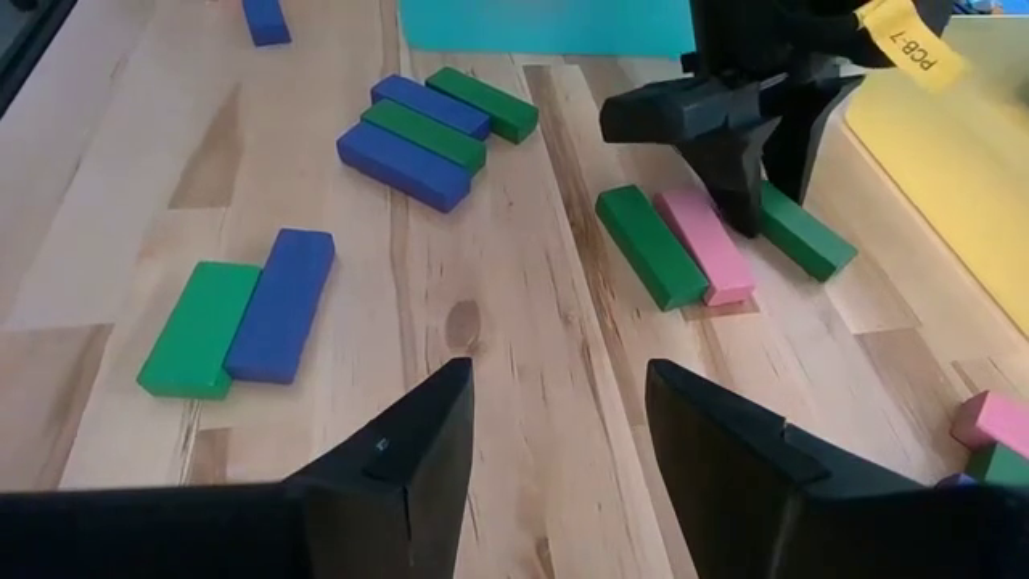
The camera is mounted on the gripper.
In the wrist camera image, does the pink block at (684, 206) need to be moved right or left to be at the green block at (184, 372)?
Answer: Left.
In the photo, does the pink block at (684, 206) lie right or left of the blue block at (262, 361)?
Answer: Right.
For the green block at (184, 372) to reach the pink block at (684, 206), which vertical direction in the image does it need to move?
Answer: Up.
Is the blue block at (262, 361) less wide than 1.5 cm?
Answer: No.
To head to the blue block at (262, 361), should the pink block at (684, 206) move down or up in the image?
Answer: Down.
